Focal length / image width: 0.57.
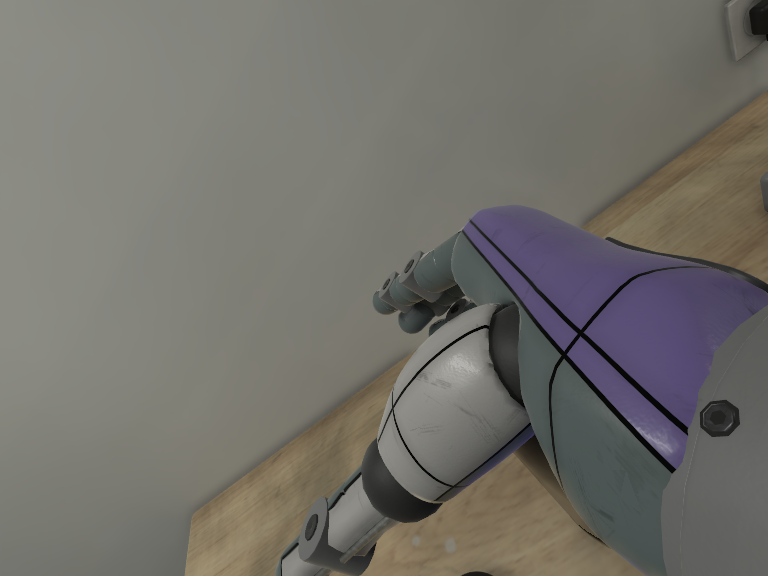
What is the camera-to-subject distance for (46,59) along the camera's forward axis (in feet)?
1.509

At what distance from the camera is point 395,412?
101 mm

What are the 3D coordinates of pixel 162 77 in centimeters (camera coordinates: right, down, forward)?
(-24.3, -23.1, 49.2)

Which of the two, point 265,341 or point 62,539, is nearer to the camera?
point 265,341

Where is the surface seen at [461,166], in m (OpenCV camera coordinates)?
(0.109, -0.170, 0.629)

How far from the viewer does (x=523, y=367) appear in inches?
3.09

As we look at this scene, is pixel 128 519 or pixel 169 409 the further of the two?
pixel 128 519

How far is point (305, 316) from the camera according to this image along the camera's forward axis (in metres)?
0.679

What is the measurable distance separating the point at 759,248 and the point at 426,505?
611mm

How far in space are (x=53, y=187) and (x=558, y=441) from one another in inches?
24.40

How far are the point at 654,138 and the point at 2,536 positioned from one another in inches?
47.84

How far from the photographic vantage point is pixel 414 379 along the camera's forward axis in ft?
0.318

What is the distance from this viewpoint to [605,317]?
0.067 metres

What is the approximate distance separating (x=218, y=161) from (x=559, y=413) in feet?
1.830

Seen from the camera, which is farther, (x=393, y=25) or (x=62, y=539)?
(x=62, y=539)

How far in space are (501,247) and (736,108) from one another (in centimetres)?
83.4

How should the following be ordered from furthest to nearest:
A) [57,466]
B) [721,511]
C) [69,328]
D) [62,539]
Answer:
[62,539] → [57,466] → [69,328] → [721,511]

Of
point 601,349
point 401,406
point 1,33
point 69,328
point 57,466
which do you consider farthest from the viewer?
point 57,466

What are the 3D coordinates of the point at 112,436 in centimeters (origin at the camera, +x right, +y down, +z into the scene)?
(-42.0, 23.0, 69.3)

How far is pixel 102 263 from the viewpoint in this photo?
568 mm

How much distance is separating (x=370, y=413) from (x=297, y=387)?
128mm

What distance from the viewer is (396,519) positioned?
10.7 centimetres

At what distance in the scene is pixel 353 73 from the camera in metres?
0.538
